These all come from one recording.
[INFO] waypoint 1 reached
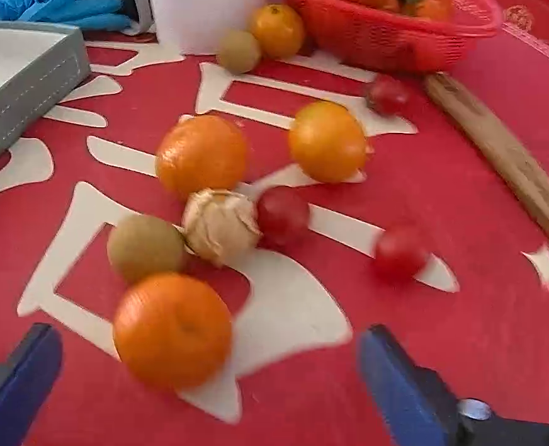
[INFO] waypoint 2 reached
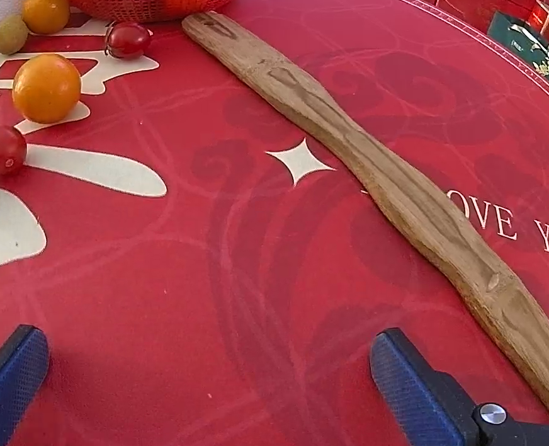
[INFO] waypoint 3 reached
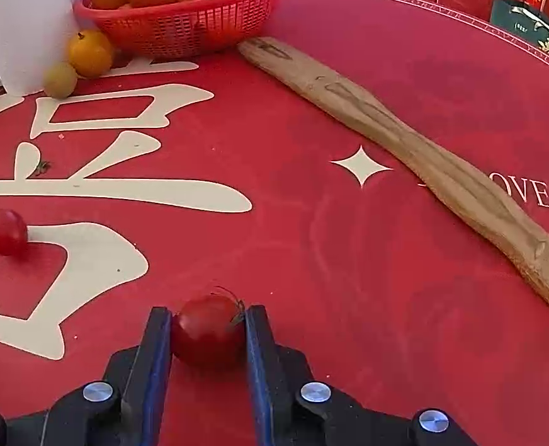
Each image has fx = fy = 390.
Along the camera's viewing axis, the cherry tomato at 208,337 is 10.9 cm out.
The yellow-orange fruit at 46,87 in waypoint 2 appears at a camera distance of 14.0 cm.
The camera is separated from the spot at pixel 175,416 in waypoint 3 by 11.1 cm.
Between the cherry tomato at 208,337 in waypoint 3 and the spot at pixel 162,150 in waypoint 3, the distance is 11.4 cm.
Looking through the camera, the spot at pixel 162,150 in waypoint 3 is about 19.0 cm away.
